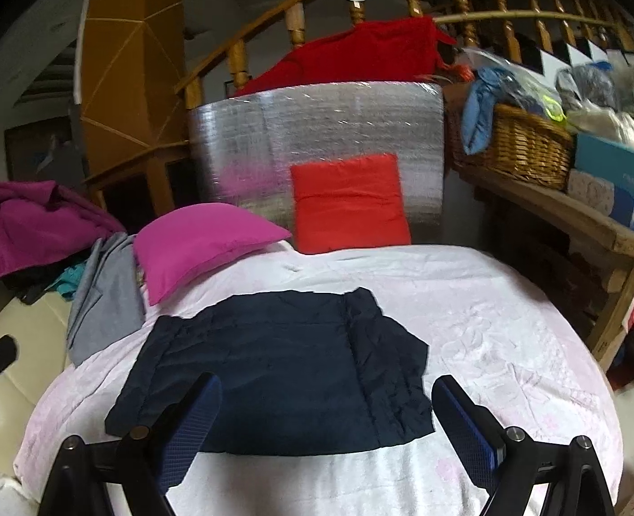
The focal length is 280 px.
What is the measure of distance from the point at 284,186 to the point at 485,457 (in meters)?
1.116

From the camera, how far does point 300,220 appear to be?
96.3cm

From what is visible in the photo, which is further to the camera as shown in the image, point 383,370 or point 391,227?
point 391,227

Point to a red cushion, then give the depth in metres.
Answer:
(349, 204), 0.949 metres

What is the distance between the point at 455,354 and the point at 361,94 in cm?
92.7

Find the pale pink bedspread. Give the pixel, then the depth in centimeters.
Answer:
(477, 321), 48.0 centimeters

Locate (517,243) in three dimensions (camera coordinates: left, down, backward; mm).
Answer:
(-819, -90, -922)

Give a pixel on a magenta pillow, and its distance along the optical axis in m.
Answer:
[199, 245], 0.627 m

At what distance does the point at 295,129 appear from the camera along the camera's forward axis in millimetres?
995

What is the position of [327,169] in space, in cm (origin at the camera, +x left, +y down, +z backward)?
(-3.8, -33.0, -99.3)

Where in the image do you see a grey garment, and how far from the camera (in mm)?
(104, 294), 607 mm

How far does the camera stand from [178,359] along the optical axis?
15.48 inches

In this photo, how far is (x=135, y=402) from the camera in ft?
1.032

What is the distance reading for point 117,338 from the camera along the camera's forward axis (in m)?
0.564

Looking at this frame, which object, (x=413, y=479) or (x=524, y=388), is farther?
(x=524, y=388)

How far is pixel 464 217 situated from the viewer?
1.083m

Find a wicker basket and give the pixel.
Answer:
(526, 145)

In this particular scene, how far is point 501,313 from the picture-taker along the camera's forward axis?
49.3 centimetres

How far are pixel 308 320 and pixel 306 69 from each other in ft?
3.095

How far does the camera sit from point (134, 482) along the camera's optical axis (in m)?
0.041

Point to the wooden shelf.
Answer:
(589,222)

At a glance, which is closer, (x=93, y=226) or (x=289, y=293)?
(x=289, y=293)

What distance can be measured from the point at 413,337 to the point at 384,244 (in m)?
0.504
